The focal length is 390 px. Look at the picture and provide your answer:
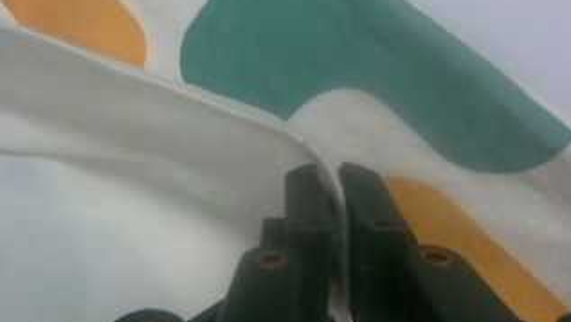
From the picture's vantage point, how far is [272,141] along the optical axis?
0.120m

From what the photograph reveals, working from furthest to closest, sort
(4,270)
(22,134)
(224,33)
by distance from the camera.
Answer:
(224,33), (22,134), (4,270)

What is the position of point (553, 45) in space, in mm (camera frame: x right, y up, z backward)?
(130, 56, -187)

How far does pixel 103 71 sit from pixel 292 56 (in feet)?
0.209

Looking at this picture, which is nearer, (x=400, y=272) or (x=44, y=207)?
(x=400, y=272)

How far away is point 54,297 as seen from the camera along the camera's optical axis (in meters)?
0.107

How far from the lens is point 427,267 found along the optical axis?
0.068 meters

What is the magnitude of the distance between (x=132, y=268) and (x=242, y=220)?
3.6 centimetres

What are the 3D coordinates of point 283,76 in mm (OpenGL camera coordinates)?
(-1, 30, -143)

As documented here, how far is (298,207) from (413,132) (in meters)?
0.068

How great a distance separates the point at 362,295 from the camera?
77 millimetres

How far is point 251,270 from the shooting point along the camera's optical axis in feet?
0.227

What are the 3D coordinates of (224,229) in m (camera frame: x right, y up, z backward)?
(-0.019, -0.022, -0.124)

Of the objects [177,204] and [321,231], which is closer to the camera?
[321,231]

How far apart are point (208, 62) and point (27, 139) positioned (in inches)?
2.78

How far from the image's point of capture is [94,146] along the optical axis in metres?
0.132

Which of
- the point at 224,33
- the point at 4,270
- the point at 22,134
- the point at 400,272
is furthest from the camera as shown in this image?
the point at 224,33

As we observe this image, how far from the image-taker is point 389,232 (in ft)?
0.249

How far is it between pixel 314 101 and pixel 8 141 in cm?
10.6

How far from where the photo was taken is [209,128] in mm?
122

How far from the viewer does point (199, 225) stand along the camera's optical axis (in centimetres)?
12.5

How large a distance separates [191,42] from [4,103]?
0.235 ft
